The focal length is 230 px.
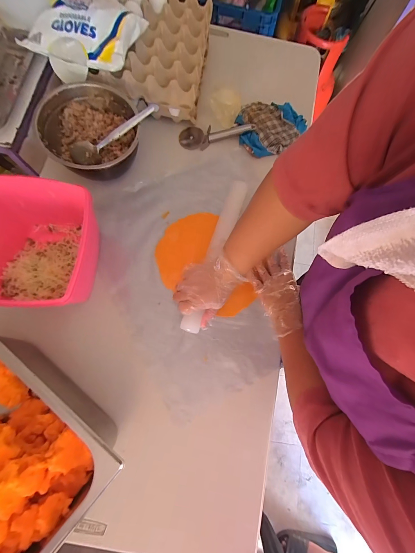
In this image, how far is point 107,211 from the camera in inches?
21.00

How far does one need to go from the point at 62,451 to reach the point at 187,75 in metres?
0.732

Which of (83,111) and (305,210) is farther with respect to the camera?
(83,111)

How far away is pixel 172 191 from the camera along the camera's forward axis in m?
0.562

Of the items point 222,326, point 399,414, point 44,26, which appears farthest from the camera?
point 44,26

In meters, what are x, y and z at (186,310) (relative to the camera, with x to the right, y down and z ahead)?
(-0.038, 0.066, 0.435)

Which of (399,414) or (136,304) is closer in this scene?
(399,414)

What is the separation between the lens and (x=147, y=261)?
0.512m

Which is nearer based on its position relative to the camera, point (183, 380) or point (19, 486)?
point (19, 486)

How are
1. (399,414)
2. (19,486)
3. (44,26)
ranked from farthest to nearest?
(44,26), (19,486), (399,414)

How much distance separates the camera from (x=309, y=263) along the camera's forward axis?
1.292 m

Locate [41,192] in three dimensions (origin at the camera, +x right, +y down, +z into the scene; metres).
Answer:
(-0.292, -0.145, 0.435)

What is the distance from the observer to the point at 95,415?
361 mm

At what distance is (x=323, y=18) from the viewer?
3.407 ft

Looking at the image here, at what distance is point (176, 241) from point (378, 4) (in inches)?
51.64

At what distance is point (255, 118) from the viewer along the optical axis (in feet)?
1.973

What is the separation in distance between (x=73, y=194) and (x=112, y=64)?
299 millimetres

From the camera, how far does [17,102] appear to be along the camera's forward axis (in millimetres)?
522

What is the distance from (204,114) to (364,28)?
1003 mm

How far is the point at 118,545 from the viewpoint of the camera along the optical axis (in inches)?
13.81

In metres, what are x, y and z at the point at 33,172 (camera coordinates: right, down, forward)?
(-0.391, -0.228, 0.559)

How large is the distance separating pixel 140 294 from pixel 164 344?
11.6cm

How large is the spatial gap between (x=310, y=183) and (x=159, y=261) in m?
0.340
